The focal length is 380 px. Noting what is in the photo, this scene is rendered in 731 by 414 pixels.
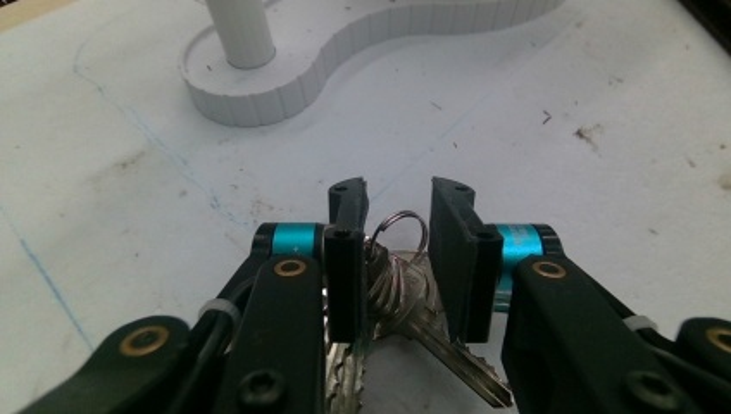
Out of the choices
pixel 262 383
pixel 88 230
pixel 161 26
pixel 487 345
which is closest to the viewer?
pixel 262 383

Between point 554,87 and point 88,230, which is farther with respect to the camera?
point 554,87

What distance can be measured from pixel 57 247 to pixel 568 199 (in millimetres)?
174

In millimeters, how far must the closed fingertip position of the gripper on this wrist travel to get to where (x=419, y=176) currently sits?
31

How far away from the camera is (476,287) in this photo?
75 mm

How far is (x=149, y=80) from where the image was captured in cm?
16.7

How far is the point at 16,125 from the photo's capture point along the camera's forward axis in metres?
0.154

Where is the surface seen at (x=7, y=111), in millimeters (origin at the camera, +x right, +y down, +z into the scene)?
(-152, -41, 158)

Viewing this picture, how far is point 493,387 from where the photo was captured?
0.084 metres

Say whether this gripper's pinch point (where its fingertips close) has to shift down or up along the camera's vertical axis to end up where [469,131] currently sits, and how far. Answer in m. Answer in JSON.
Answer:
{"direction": "up", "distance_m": 0.037}

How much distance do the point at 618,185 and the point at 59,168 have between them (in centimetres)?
20.7

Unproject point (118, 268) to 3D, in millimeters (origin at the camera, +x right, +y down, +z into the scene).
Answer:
(-79, 20, 119)

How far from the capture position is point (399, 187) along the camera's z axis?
134mm

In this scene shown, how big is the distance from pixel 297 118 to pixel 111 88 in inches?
3.45

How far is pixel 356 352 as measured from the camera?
0.095m

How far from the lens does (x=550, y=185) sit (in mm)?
133

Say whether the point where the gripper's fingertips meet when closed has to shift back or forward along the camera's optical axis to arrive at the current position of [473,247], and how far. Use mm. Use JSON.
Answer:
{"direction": "back", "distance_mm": 41}

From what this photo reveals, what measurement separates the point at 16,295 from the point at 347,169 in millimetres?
111

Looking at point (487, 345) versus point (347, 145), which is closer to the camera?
point (487, 345)

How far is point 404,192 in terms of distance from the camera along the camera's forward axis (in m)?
0.133

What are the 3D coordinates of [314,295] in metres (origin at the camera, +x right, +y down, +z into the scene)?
(-0.008, 0.014, 0.060)

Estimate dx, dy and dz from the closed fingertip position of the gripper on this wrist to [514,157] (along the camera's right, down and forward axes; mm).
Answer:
(46, -26, 27)

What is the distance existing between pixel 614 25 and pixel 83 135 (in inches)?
9.77

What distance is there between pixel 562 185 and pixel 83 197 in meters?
0.172

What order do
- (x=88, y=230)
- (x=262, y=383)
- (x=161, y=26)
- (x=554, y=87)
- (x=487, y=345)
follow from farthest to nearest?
(x=161, y=26) → (x=554, y=87) → (x=88, y=230) → (x=487, y=345) → (x=262, y=383)

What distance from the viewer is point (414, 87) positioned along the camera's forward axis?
16.2 centimetres

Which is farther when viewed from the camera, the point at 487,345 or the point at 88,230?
the point at 88,230
